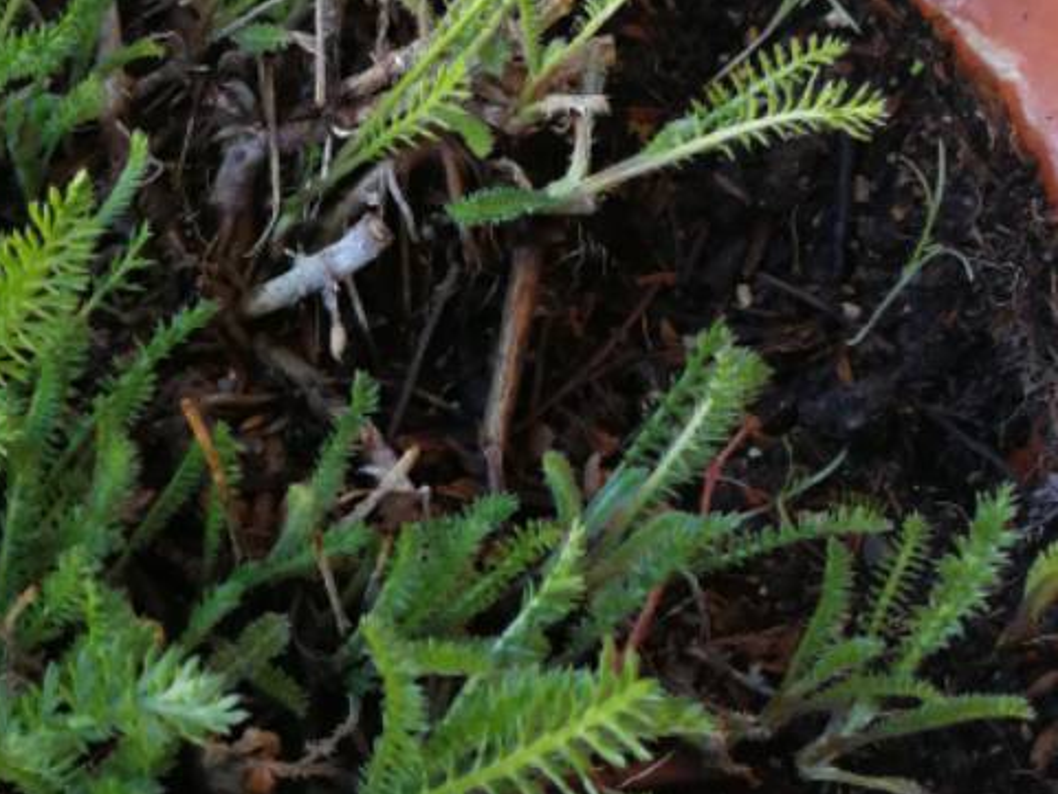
- What's the depth to the small white stick located at <322, 267>? A rough figure will do. Don't use digits.
- fifty-six centimetres
- Could you tell me whether the small white stick located at <322, 267> would fit into a gap 2 centimetres wide?
- yes
